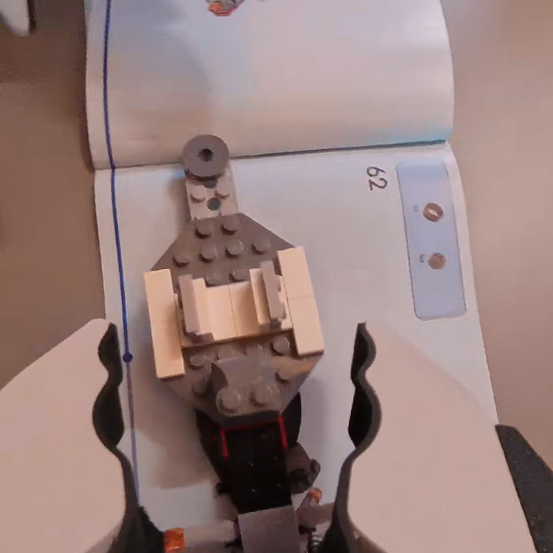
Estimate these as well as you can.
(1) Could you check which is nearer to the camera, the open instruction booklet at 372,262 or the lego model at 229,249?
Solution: The lego model
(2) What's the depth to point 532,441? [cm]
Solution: 16 centimetres
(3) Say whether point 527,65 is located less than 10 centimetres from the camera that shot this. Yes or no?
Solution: No
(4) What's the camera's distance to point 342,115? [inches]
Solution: 8 inches
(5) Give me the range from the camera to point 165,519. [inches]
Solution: 6 inches
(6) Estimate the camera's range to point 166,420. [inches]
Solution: 6 inches
